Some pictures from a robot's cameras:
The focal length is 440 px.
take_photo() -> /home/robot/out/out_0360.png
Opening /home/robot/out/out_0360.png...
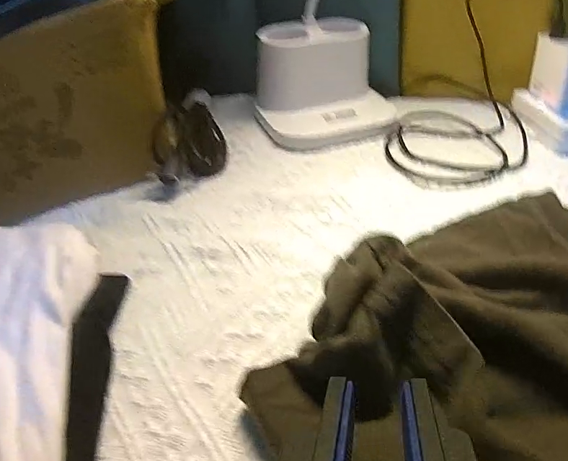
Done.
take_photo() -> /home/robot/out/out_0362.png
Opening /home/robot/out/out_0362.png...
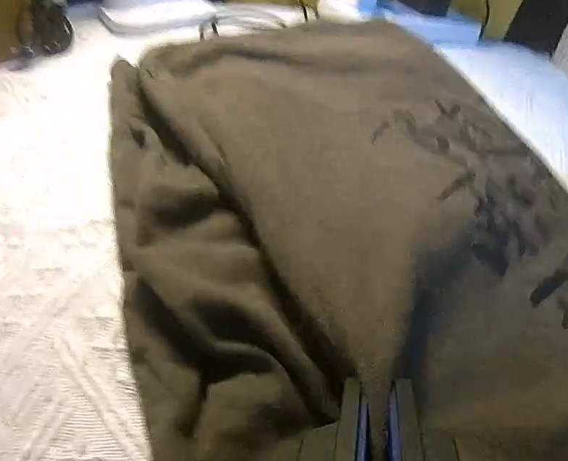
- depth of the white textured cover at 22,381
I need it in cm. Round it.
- 14 cm
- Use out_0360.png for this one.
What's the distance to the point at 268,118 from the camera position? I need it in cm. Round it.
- 34 cm
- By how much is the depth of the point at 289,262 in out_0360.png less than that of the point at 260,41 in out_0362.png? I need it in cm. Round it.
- 6 cm
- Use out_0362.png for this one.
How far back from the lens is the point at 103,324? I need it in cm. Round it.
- 16 cm
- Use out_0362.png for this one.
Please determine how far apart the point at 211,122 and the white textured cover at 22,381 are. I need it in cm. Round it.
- 15 cm
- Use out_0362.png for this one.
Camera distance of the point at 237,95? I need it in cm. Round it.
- 25 cm
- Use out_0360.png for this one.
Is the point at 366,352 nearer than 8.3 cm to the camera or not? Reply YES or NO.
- NO
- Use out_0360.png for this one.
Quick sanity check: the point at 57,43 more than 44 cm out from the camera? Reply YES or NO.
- NO
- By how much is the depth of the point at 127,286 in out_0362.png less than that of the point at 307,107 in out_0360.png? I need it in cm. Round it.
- 18 cm
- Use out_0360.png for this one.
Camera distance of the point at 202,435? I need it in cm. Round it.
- 16 cm
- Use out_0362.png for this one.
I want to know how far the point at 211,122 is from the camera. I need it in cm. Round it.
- 22 cm
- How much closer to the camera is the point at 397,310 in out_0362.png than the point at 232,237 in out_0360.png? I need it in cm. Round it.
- 10 cm
